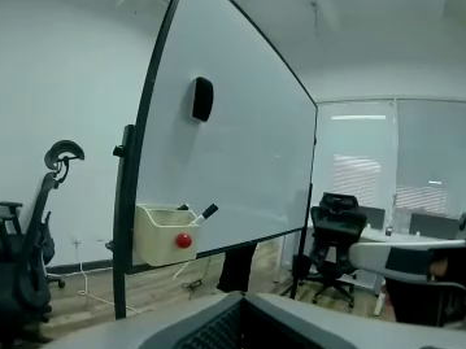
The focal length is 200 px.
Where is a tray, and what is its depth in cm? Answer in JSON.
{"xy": [160, 228], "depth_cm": 34.8}
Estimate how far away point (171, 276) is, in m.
2.09
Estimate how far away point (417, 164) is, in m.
1.80
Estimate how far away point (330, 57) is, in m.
2.41
